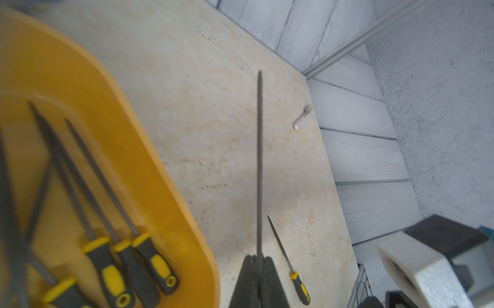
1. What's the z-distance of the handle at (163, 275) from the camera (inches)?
Approx. 6 inches.
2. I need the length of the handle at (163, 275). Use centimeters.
Approx. 6 centimeters.
